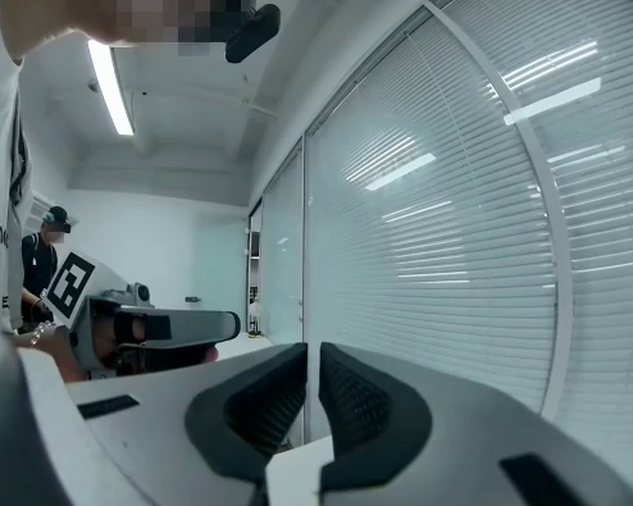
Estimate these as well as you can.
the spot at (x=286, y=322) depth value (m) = 1.32
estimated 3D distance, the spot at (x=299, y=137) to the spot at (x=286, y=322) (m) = 1.42
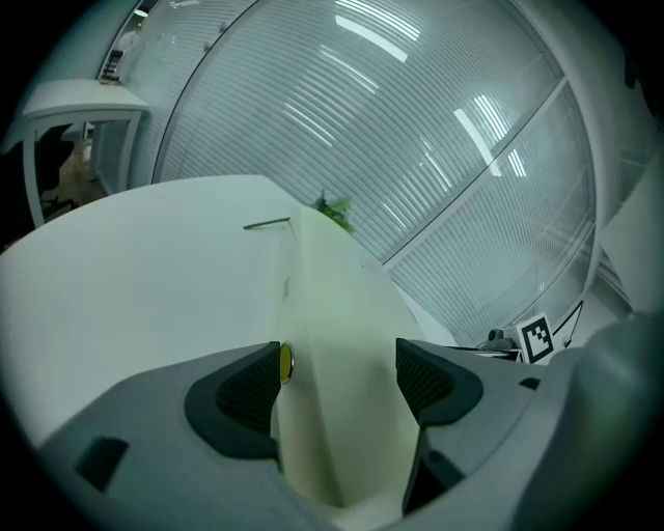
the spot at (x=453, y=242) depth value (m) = 0.51
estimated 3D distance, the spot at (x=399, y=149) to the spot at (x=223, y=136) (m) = 0.59
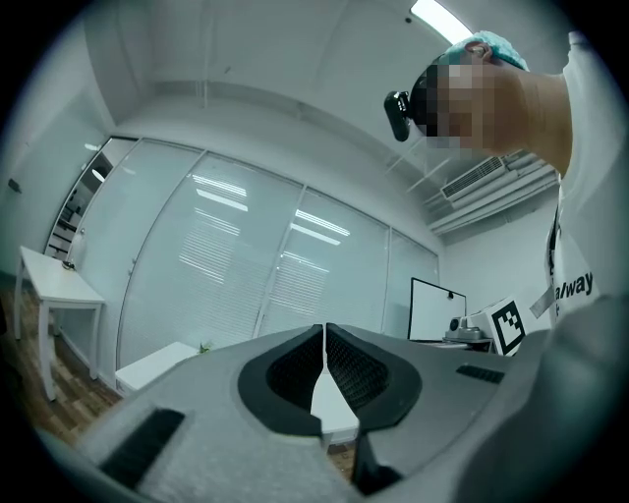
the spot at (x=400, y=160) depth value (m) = 2.01
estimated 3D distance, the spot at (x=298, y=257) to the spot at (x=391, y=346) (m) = 1.20
